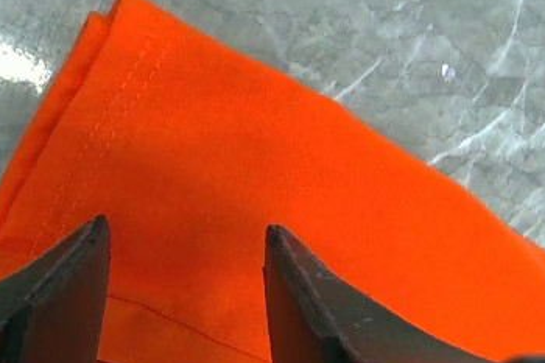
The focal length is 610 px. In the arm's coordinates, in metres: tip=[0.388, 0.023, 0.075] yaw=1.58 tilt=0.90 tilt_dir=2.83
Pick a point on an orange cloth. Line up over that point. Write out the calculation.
Orange cloth: pixel (161, 130)
Spot straight below the gripper: (130, 211)
Gap right in the image ≈ 0.009 m
Gap up in the image ≈ 0.027 m
Image right, in the arm's axes = (cos(yaw), sin(yaw)) = (cos(1.58), sin(1.58)) = (-0.009, 1.000)
Image up, in the arm's axes = (-sin(yaw), cos(yaw)) = (-1.000, -0.009)
Move = gap right × image right + gap up × image up = 0.009 × (-0.009, 1.000) + 0.027 × (-1.000, -0.009) = (-0.027, 0.009) m
New position = tip + move = (0.388, 0.023) + (-0.027, 0.009) = (0.361, 0.032) m
Length of the move = √((-0.027)² + 0.009²) = 0.028 m
Lined up before moving (within 0.02 m)? 0.028 ≥ 0.02, so no
